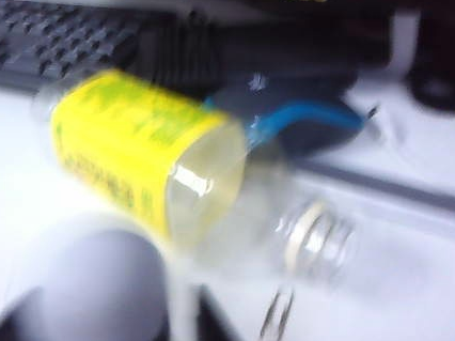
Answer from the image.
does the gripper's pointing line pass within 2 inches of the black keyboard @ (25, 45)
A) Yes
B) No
B) No
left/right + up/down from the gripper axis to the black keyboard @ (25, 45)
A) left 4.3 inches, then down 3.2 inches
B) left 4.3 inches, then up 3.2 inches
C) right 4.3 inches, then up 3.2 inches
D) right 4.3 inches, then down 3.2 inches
A) left 4.3 inches, then down 3.2 inches
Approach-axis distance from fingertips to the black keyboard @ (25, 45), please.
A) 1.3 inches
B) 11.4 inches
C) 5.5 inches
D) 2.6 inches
B) 11.4 inches
